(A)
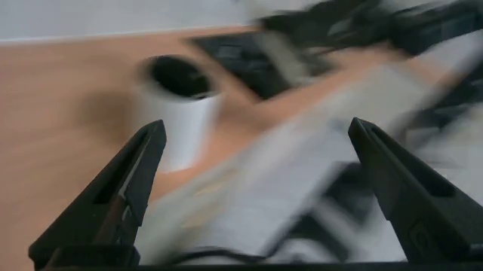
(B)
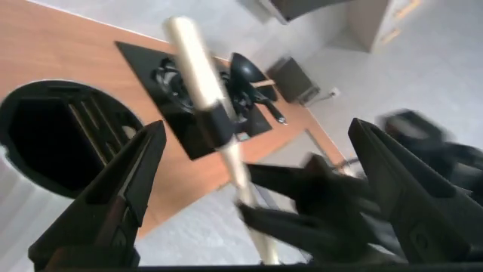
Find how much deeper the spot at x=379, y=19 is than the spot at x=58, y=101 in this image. 118.3 centimetres.
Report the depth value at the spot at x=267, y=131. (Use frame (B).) I'd estimate 128.3 centimetres.
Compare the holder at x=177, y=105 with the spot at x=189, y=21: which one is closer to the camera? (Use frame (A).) the holder at x=177, y=105
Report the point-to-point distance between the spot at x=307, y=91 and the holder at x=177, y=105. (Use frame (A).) roughly 73.9 centimetres
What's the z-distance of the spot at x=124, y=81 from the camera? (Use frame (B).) 63.5 centimetres.
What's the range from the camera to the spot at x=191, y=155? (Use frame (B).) Approximately 67.9 centimetres.
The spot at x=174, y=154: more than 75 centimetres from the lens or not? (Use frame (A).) no
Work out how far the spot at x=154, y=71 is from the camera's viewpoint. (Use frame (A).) Maybe 43.0 centimetres.
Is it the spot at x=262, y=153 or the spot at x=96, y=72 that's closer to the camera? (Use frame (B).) Closer: the spot at x=96, y=72
